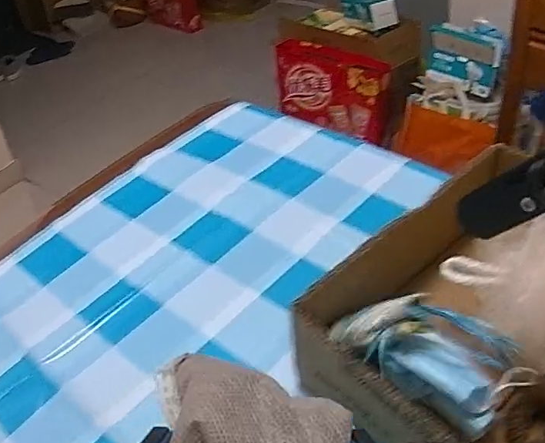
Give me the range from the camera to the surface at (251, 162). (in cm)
62.1 centimeters

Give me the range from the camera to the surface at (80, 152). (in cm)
221.8 centimeters

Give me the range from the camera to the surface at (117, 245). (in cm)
54.0 centimeters

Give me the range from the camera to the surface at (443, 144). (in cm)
167.1 centimeters

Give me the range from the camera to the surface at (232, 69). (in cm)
263.8 centimeters

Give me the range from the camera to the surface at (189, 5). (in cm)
303.8 centimeters

